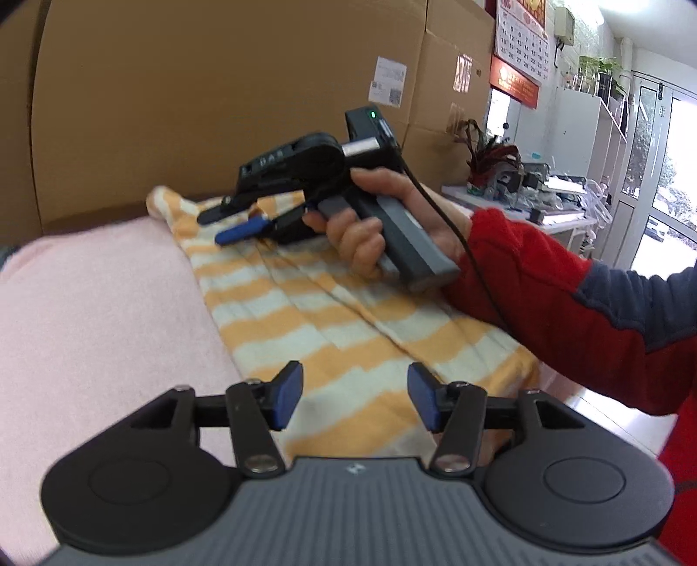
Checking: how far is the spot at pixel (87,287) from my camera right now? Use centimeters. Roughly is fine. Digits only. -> 23
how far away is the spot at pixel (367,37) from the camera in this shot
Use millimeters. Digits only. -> 451
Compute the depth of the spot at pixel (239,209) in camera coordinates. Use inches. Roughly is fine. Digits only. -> 11
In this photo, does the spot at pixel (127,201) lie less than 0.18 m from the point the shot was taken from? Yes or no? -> no
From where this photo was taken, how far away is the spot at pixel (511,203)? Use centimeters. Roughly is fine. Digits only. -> 71
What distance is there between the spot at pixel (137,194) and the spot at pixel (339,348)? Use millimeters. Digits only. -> 414
